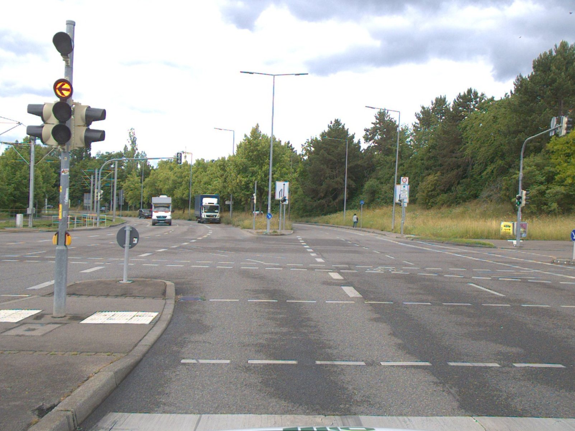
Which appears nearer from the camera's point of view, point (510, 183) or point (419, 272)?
point (419, 272)

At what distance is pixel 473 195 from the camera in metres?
68.5

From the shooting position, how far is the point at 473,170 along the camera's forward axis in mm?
67580

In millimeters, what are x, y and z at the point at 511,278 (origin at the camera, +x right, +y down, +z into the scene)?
(5574, 1510, 14370)

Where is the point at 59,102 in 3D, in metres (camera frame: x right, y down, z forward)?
(-3.10, -1.47, 7.94)

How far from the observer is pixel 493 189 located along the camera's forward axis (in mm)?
63659

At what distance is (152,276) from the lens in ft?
44.6

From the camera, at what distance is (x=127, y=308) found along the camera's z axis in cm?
890

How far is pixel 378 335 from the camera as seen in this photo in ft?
24.3

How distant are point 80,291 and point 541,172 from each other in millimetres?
46312

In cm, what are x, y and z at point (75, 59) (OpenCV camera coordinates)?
(-293, -206, 807)

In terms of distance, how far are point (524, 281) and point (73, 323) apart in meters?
10.5

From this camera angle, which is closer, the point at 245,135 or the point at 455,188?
the point at 245,135

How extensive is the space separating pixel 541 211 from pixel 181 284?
4530cm

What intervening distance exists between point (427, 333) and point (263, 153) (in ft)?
181

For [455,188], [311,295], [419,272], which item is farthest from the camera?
[455,188]

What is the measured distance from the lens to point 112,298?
9.94 m

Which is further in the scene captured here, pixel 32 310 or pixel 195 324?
pixel 32 310

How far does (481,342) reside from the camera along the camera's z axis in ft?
22.7

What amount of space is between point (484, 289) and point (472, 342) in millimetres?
5515

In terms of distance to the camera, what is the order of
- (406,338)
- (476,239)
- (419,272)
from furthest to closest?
(476,239), (419,272), (406,338)

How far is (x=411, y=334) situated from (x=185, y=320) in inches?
124

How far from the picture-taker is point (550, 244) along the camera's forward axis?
33686mm
